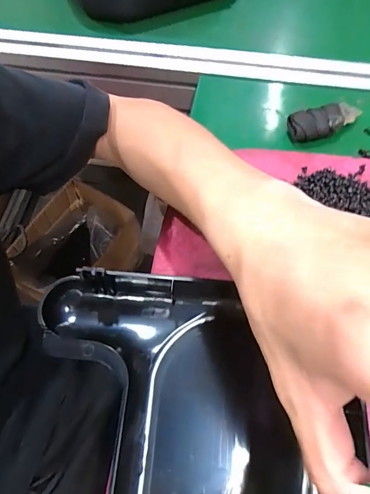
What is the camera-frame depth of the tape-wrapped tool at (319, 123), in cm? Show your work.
Edge pixels: (286, 130), (360, 113)
Actual span across the line of sight ≈ 7.3 cm
Span in pixels = √((360 - 286)² + (130 - 113)²) = 76 px
Focal length ≈ 350 px
Distance from the camera = focal length · actual span / span in pixels = 350 · 7.3 / 76 = 33.6 cm
